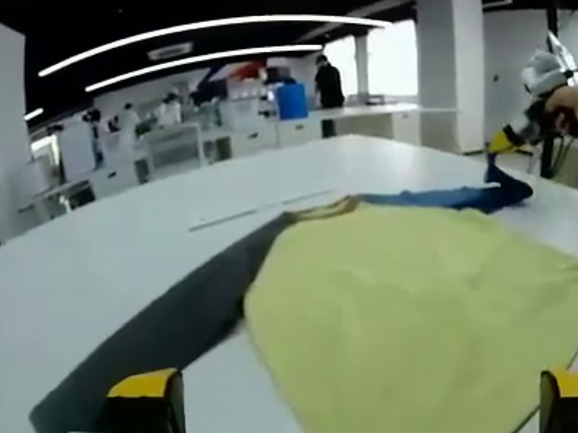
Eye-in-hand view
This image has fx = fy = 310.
With the garment near (419, 325) as zero, what's the depth of the white desk near (102, 268) in centimetres? No need to be exact. Answer: I'd say 23 cm.
Range to the dark sleeve near (161, 332) in centimetres? No need to be exact. Answer: Depth: 29 cm.
Distance of the surface at (380, 9) from the lens in centimetres? No need to be exact. Answer: Estimated at 420 cm.
Which has the larger depth value, the surface at (384, 261) or the surface at (209, 259)? Answer: The surface at (209, 259) is farther.
the depth at the surface at (273, 186) in centimetres? No need to be exact. Answer: Approximately 69 cm.
Can you tell how much farther the camera is from the surface at (359, 115) than from the surface at (275, 288) in centimetres? No need to be exact. Answer: 240 cm, approximately.
